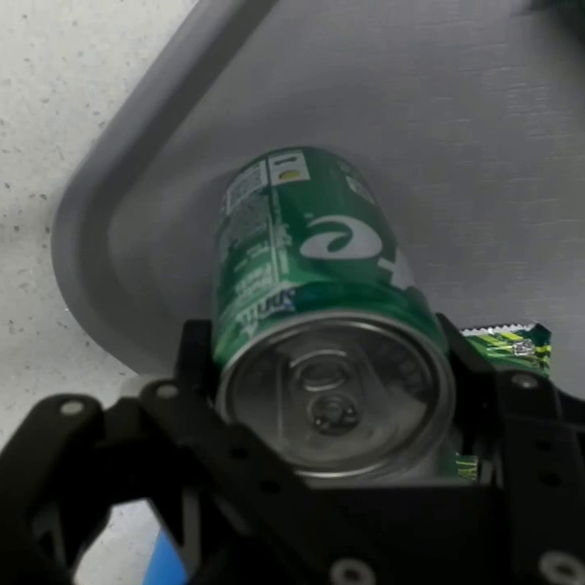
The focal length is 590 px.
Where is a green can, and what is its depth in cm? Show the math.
Pixel: (338, 387)
Opposite edges: (214, 320), (428, 306)
Size in pixels = sqrt((428 - 214)^2 + (320 - 306)^2) = 214 px
Actual size: about 5.2 cm
Depth = focal length * actual size / size in pixels = 590 * 5.2 / 214 = 14.3 cm
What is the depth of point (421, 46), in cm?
20.8
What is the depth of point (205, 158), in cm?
23.2
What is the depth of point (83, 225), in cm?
23.6
